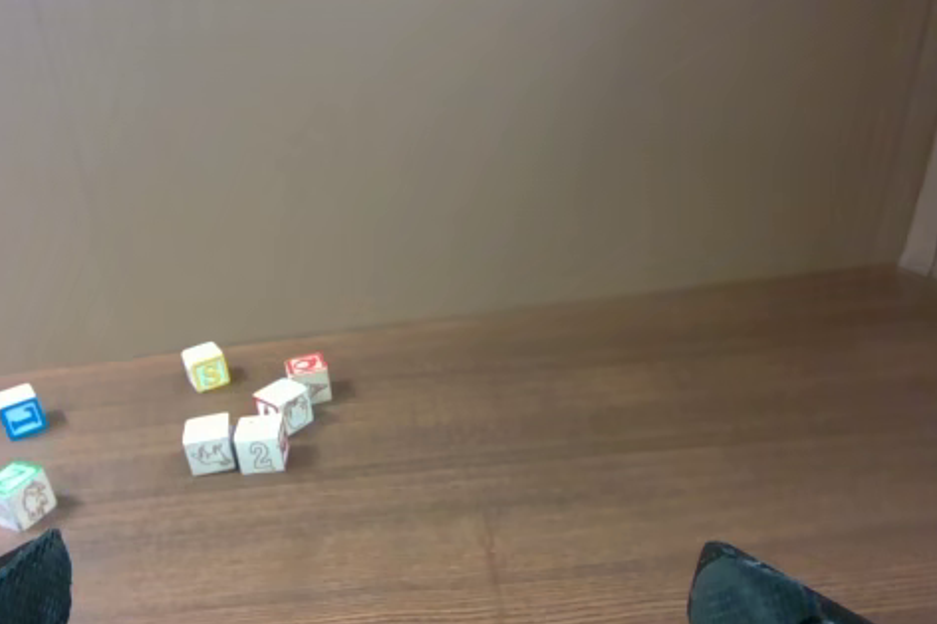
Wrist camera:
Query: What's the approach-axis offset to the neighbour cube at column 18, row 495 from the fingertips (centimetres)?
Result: 25.5 centimetres.
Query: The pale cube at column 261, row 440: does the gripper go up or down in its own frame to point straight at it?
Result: The gripper should go down.
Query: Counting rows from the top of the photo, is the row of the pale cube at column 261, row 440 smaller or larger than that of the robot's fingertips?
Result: The row number is smaller for the pale cube at column 261, row 440.
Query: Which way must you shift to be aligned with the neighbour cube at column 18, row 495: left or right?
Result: Left, no doubt.
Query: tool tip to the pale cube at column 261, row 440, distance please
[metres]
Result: 0.348 metres.
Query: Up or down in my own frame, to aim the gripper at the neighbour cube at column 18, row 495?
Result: The gripper should go down.
